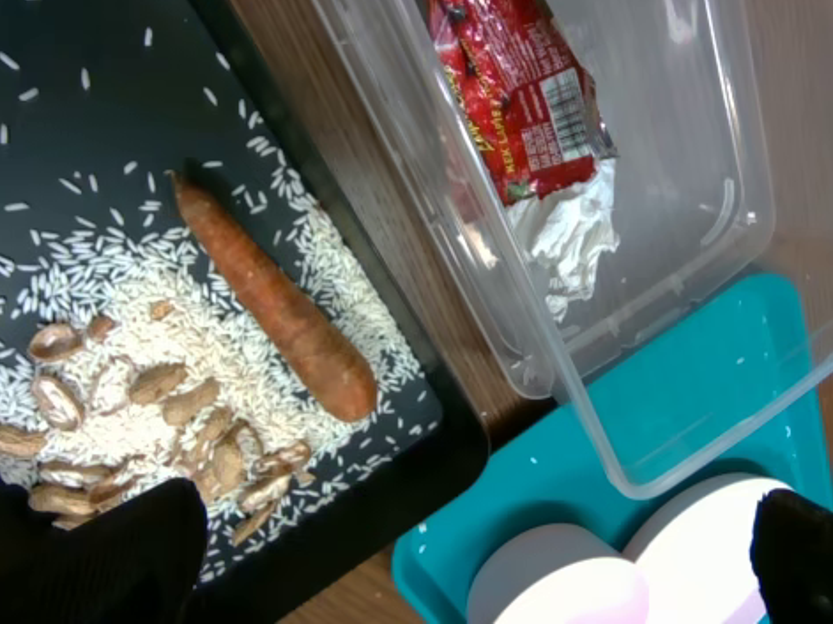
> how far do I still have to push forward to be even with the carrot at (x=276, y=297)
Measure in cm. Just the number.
14.4
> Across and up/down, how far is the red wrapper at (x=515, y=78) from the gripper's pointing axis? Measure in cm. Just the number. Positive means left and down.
-1.4, -5.4
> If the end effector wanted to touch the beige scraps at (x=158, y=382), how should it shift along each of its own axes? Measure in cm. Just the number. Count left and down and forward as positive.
+13.5, +6.1, +13.0
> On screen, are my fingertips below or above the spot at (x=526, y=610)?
above
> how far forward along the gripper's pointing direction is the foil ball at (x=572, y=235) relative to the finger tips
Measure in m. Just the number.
0.169
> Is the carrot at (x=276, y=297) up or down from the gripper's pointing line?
down
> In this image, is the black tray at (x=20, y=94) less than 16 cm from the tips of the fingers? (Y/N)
N
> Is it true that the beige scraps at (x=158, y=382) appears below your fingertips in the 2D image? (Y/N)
N
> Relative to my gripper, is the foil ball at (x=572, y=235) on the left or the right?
right
